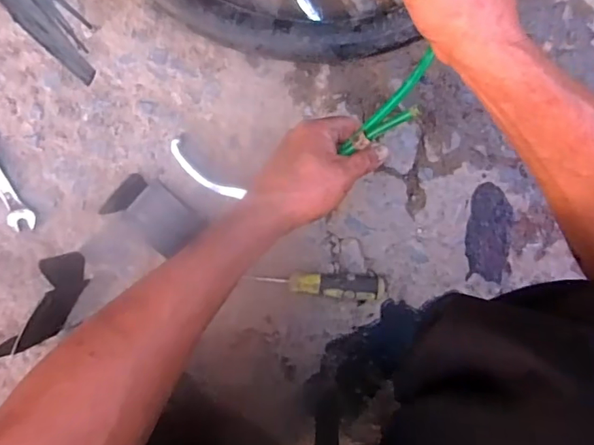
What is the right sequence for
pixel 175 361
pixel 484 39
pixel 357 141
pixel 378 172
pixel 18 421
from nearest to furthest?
pixel 484 39
pixel 18 421
pixel 175 361
pixel 357 141
pixel 378 172

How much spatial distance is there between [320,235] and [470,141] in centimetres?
19.4

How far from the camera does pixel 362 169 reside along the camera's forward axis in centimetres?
40.5

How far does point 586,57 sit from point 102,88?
0.511 m

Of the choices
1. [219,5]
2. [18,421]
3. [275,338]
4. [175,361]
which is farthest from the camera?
[275,338]

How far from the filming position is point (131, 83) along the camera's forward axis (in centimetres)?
51.3

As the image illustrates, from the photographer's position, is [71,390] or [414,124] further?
[414,124]

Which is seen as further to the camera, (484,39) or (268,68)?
(268,68)

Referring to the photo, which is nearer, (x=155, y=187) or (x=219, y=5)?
(x=219, y=5)

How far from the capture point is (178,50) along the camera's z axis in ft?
1.637

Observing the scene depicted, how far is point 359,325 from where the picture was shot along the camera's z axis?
0.573m

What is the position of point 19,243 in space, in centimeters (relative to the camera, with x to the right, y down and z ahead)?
(-29.5, 1.6, 57.5)

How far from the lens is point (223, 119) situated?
1.703ft

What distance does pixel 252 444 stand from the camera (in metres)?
0.627

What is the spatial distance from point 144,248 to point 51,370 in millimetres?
253

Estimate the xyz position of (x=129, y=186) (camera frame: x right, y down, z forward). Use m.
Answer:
(-0.169, -0.042, 0.523)

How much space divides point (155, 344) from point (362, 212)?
0.870 ft

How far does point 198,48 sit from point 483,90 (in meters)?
0.323

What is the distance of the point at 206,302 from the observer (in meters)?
0.363

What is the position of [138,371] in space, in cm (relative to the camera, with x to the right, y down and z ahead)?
(-9.5, 8.9, 33.1)

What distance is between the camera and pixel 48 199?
56.0 cm

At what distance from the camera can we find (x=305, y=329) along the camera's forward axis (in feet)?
1.884

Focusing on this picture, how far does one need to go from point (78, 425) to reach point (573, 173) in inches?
12.57
